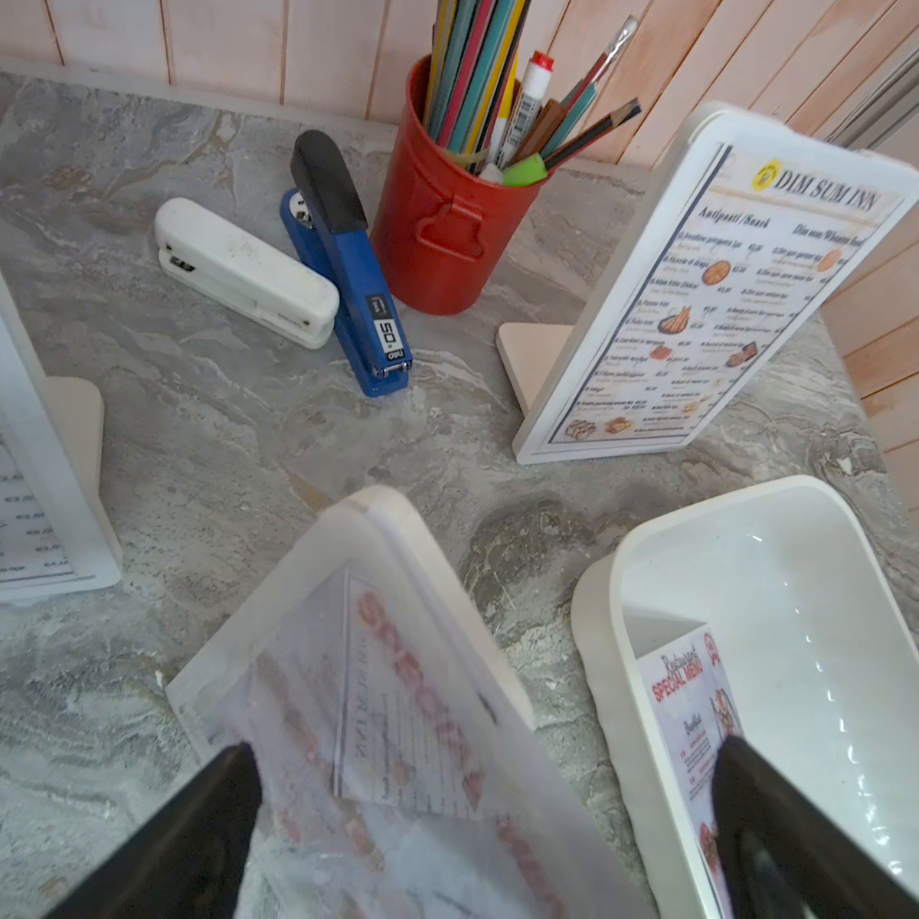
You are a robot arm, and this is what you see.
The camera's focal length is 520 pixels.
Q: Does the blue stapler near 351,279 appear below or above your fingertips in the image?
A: above
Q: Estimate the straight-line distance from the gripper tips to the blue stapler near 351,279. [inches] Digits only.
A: 10.9
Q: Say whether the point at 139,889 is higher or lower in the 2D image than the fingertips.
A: lower
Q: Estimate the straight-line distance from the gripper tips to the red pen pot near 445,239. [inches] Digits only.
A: 11.2
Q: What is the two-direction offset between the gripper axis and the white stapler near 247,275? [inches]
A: 5.2 left / 1.9 up
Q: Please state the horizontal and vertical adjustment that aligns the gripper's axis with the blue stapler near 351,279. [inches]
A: 3.1 left / 1.7 up
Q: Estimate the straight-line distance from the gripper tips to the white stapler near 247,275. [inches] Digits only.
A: 11.1
